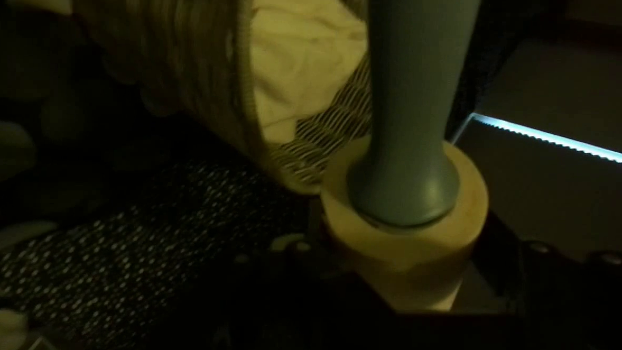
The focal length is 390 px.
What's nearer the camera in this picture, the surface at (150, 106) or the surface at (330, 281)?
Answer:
The surface at (330, 281).
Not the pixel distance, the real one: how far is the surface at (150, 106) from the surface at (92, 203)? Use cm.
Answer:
Around 12.5 cm.
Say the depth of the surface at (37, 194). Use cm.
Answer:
Around 39.9 cm.
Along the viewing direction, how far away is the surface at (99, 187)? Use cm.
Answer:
Around 43.9 cm.
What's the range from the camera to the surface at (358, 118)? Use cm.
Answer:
Around 41.2 cm.
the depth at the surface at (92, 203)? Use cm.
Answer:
Around 43.8 cm.
